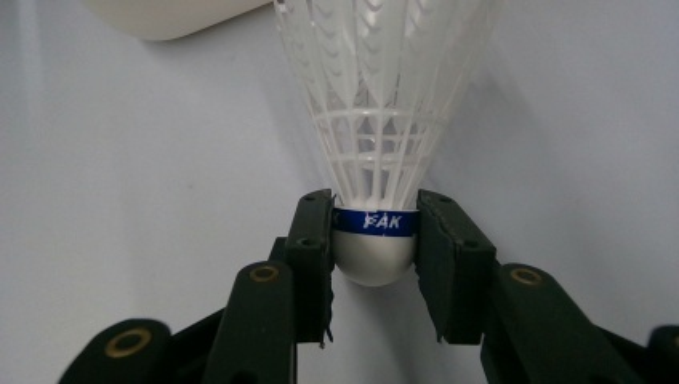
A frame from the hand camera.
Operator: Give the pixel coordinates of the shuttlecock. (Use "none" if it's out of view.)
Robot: x=377, y=136
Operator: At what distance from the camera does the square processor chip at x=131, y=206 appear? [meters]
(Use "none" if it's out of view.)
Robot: none
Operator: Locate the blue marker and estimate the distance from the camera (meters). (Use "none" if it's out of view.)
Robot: none
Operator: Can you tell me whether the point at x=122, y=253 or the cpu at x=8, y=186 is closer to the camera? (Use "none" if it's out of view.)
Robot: none
